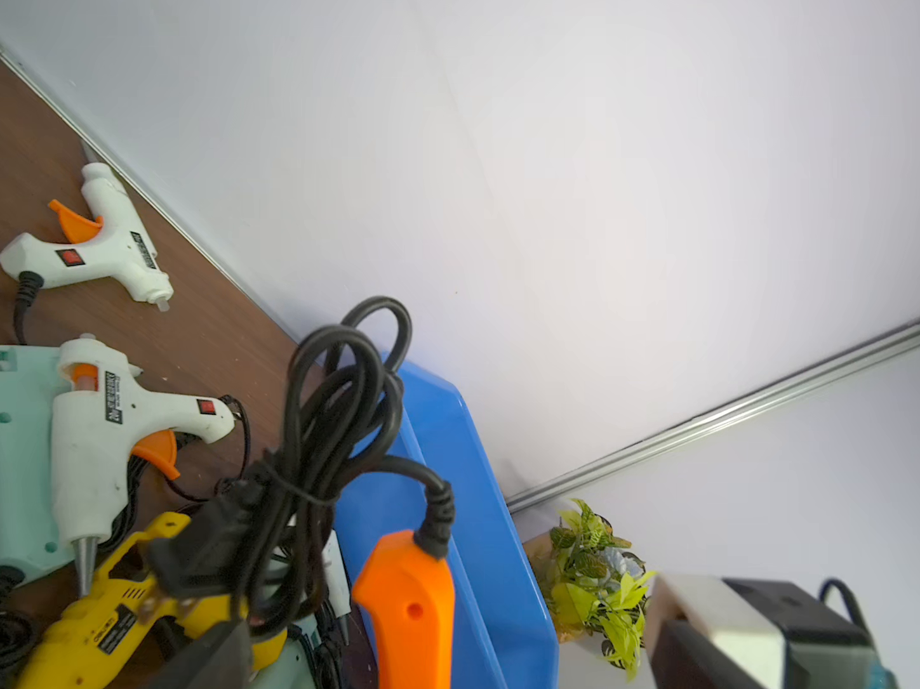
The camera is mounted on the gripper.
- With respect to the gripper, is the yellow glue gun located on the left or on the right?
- left
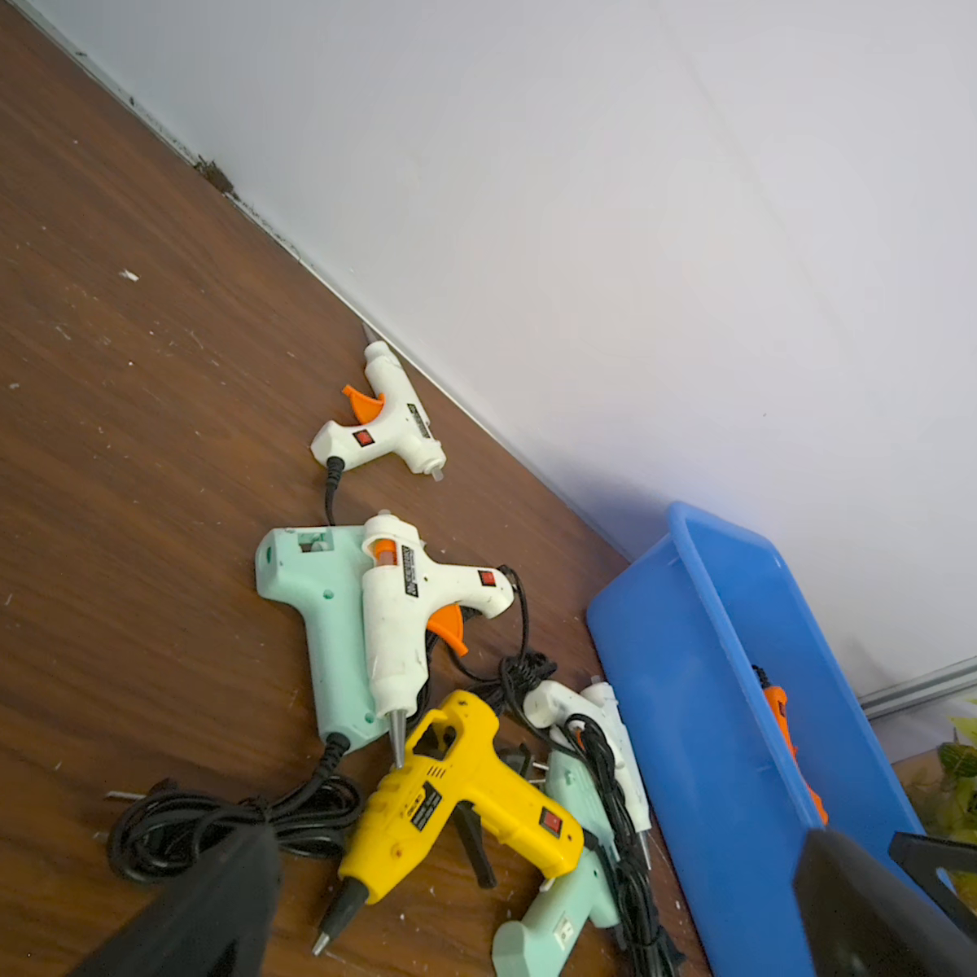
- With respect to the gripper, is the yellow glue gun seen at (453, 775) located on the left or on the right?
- left
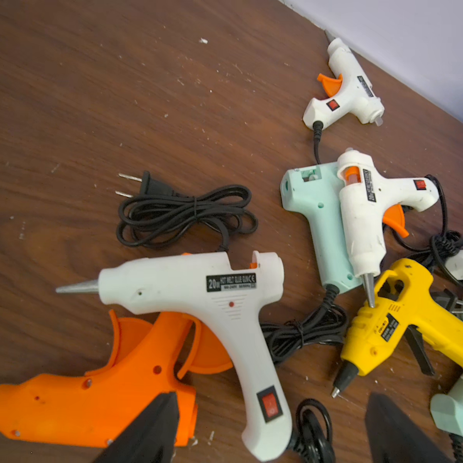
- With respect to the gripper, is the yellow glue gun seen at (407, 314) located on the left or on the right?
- right
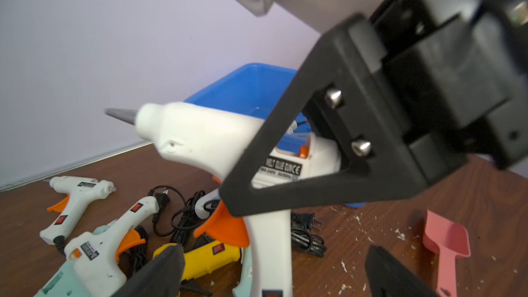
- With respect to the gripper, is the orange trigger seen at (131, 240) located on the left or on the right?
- left
